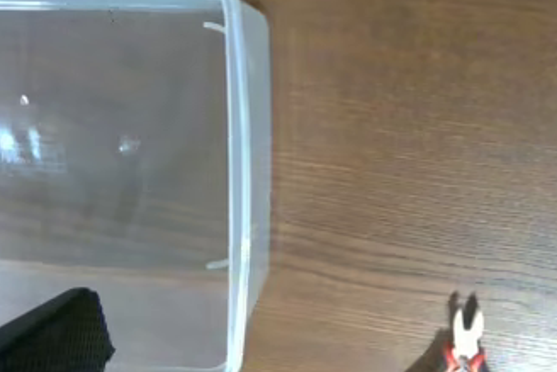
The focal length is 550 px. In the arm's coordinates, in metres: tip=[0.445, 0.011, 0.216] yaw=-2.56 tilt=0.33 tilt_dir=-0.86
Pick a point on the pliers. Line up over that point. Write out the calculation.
Pliers: pixel (464, 355)
Going straight down, the gripper lands at: (383, 137)
Offset right in the picture ≈ 0.048 m
Offset up in the picture ≈ -0.129 m
Picture right, in the arm's axes = (cos(yaw), sin(yaw)) = (cos(-2.56), sin(-2.56)) = (-0.836, -0.549)
Picture up, in the arm's axes = (-sin(yaw), cos(yaw)) = (0.549, -0.836)
Move = offset right × picture right + offset up × picture up = 0.048 × (-0.836, -0.549) + (-0.129) × (0.549, -0.836) = (-0.111, 0.081) m
Target = tip + move = (0.445, 0.011) + (-0.111, 0.081) = (0.334, 0.092) m
Length of the move = √((-0.111)² + 0.081²) = 0.137 m
Already lined up (within 0.02 m)? 0.137 ≥ 0.02, so no
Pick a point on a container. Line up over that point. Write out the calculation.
Container: pixel (50, 82)
Going straight down, the gripper lands at: (383, 137)
Offset right in the picture ≈ -0.199 m
Offset up in the picture ≈ 0.031 m
Picture right, in the arm's axes = (cos(yaw), sin(yaw)) = (cos(-2.56), sin(-2.56)) = (-0.836, -0.549)
Picture up, in the arm's axes = (-sin(yaw), cos(yaw)) = (0.549, -0.836)
Move = offset right × picture right + offset up × picture up = -0.199 × (-0.836, -0.549) + 0.031 × (0.549, -0.836) = (0.183, 0.083) m
Target = tip + move = (0.445, 0.011) + (0.183, 0.083) = (0.628, 0.094) m
Length of the move = √(0.183² + 0.083²) = 0.201 m
Already lined up (within 0.02 m)? 0.201 ≥ 0.02, so no
